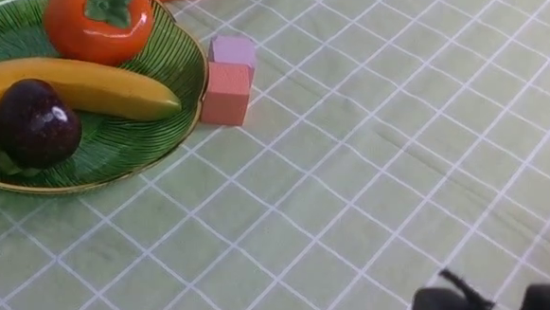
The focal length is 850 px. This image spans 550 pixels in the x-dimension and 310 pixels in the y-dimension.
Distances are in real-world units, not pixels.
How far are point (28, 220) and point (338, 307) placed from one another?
0.727 feet

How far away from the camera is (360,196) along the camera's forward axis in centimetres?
67.6

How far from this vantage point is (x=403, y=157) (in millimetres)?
717

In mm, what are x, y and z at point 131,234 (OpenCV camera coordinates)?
(-101, 56, 597)

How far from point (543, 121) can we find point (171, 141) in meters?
0.348

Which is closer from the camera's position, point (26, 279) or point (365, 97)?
point (26, 279)

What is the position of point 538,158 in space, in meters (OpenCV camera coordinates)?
(0.218, 0.003, 0.755)

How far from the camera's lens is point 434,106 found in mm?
773

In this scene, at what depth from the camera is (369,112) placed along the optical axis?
748 millimetres

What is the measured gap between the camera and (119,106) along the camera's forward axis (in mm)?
650

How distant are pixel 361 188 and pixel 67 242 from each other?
236 millimetres

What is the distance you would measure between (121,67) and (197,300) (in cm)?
22.3

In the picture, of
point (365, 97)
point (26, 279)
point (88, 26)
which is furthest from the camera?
point (365, 97)

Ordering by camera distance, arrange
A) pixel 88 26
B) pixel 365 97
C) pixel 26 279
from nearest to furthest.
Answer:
pixel 26 279, pixel 88 26, pixel 365 97

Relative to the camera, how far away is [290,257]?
2.031 ft

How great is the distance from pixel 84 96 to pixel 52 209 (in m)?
0.098

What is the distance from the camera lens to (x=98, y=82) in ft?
2.096

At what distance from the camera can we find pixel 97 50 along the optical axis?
653 mm

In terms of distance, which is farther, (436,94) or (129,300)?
(436,94)

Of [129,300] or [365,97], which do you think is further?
[365,97]

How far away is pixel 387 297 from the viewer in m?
0.617

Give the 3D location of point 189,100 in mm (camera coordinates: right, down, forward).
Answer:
(-65, -42, 658)

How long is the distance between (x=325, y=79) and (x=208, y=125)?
131 mm
